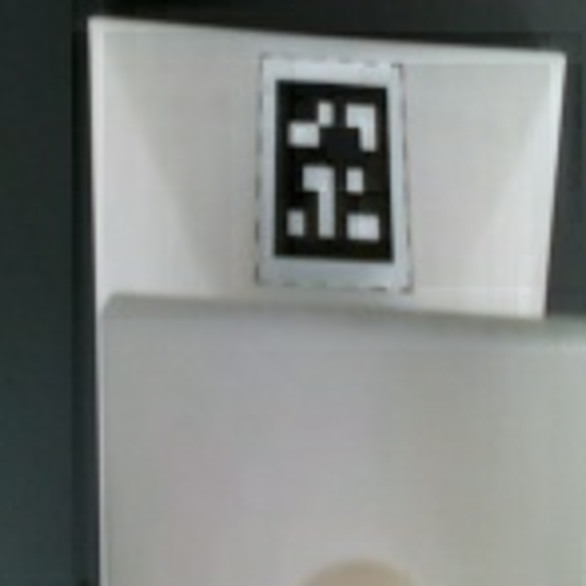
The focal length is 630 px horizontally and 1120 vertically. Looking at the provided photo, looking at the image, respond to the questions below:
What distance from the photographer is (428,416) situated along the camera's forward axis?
6.8 centimetres

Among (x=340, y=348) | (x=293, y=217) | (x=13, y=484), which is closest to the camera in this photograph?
(x=340, y=348)

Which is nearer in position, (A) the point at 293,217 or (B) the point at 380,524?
(B) the point at 380,524

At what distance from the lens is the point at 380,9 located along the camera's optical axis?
0.12 meters

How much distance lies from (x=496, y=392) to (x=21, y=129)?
0.10 m

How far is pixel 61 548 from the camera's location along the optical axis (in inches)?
5.40

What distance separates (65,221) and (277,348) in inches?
3.02

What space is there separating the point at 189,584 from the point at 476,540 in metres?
0.03

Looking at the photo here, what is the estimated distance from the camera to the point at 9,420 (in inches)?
5.25

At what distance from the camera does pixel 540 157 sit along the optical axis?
0.12 metres

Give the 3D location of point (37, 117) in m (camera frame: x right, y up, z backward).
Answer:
(-0.050, 0.019, -0.126)

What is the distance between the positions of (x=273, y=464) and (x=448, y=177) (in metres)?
0.06

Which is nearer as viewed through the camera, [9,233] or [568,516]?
[568,516]

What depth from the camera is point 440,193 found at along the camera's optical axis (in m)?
0.12

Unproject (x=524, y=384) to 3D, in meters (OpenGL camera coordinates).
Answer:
(0.025, -0.006, -0.068)

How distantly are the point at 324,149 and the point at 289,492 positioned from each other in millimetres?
52

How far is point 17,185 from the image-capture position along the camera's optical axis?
127mm

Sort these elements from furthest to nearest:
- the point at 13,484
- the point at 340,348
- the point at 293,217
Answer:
the point at 13,484, the point at 293,217, the point at 340,348

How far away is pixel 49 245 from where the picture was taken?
129 millimetres

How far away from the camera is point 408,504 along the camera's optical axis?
2.72 inches

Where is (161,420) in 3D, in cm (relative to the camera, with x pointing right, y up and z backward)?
(-1.4, -0.8, -6.7)
